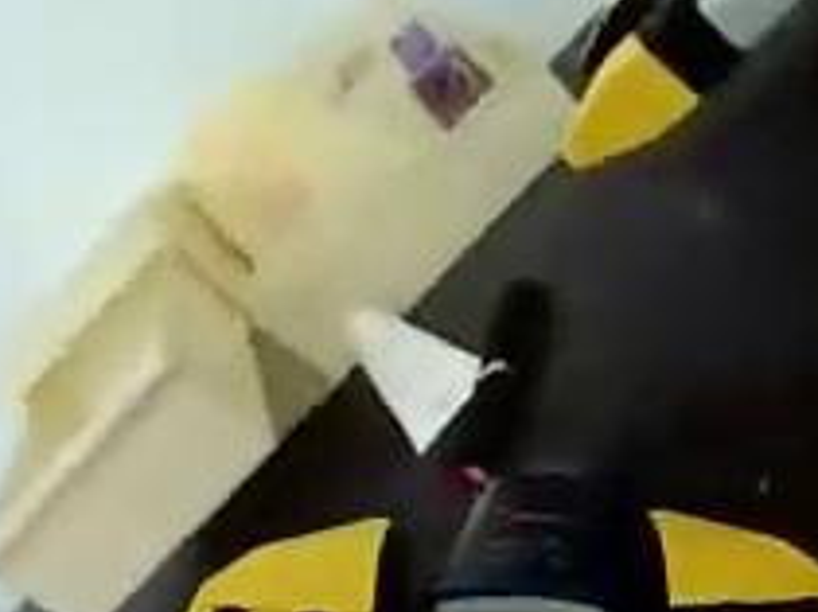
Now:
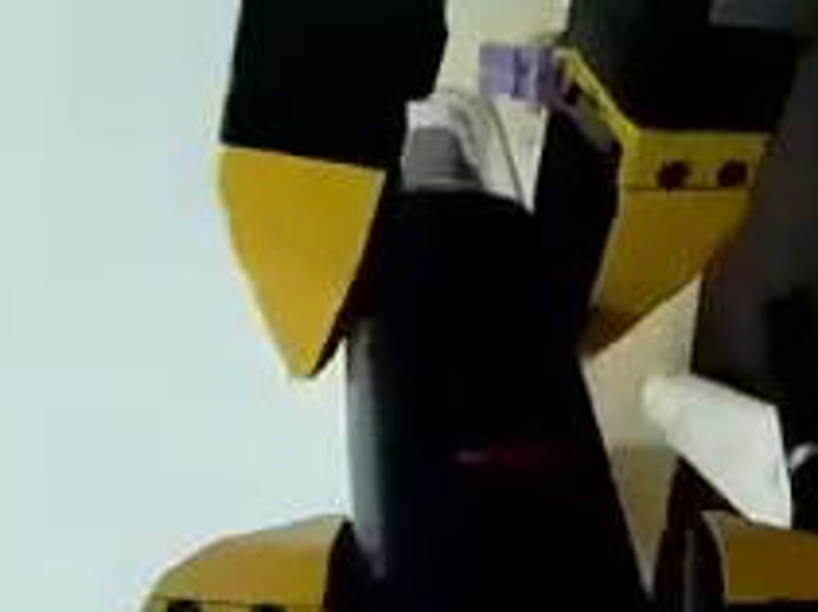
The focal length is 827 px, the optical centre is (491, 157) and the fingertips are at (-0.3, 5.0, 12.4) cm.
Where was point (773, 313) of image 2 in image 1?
[512, 289]
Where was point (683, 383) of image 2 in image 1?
[390, 322]
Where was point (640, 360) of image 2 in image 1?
[352, 294]
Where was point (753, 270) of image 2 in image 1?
[509, 258]
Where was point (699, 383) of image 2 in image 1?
[403, 326]
